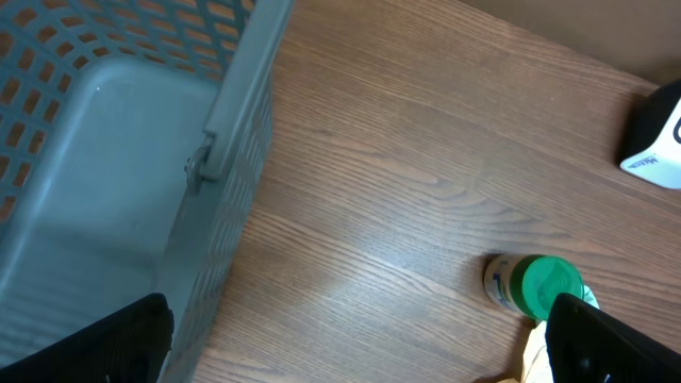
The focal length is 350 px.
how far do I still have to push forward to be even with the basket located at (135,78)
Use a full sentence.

The forward offset of the basket located at (135,78) from the gripper's fingertips along the gripper's axis is 37.0 centimetres.

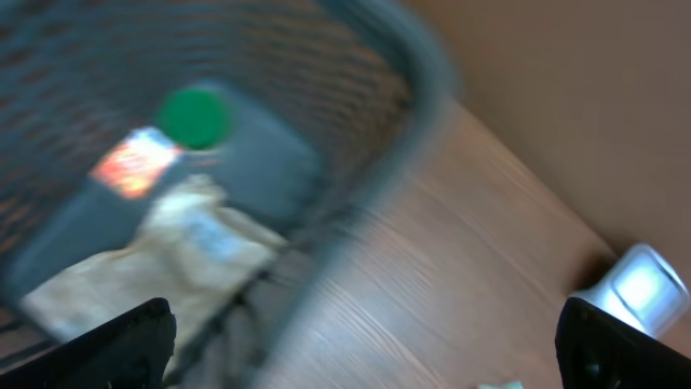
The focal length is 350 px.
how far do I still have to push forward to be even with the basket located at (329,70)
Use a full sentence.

The forward offset of the basket located at (329,70) from the gripper's fingertips along the gripper's axis is 29.5 centimetres.

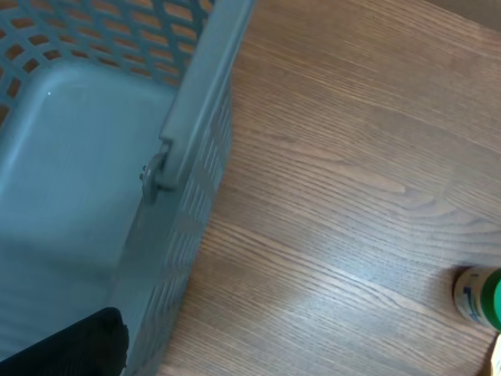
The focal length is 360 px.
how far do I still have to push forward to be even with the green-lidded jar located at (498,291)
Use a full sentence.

The forward offset of the green-lidded jar located at (498,291) from the gripper's fingertips along the gripper's axis is 15.9 centimetres.

